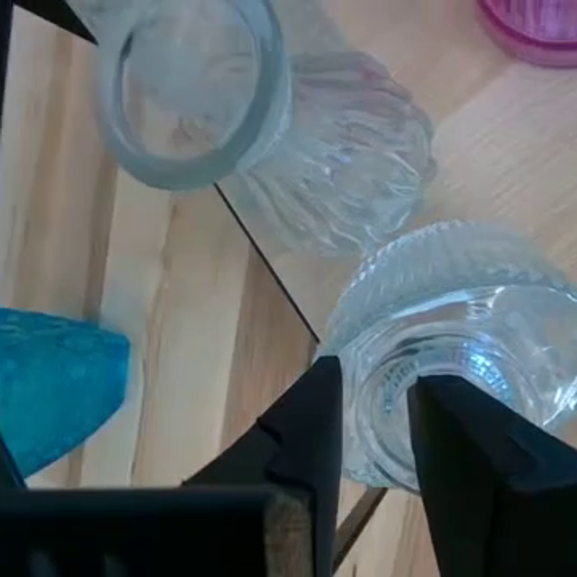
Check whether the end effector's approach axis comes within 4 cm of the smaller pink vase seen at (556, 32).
no
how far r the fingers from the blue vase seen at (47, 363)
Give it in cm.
The blue vase seen at (47, 363) is 18.4 cm away.
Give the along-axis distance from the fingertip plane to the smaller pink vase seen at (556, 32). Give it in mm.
Around 86 mm forward.
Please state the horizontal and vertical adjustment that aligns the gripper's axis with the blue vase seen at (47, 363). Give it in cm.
The sideways and vertical offset from the gripper's axis to the blue vase seen at (47, 363) is 13.5 cm left and 5.8 cm down.
